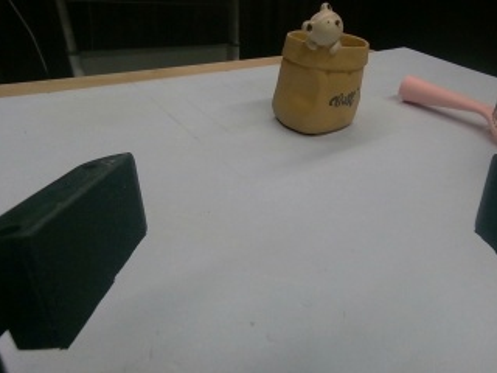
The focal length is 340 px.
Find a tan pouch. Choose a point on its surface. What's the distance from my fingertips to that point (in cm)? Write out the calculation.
Where the fingertips would meet: at (309, 172), depth ~ 10.8 cm
Tan pouch: at (320, 83), depth ~ 28.3 cm
Ahead = object depth - fingertip depth = 28.3 - 10.8 = 17.5 cm
Right of the fingertips ~ 1.7 cm
Down from the fingertips ~ -8.3 cm
Straight-line distance = sqrt(ahead**2 + right**2 + down**2) = sqrt(17.5**2 + 1.7**2 + (-8.3)**2) = 19.4 cm
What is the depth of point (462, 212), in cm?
23.7
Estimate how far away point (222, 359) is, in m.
0.135
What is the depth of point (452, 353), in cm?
14.8
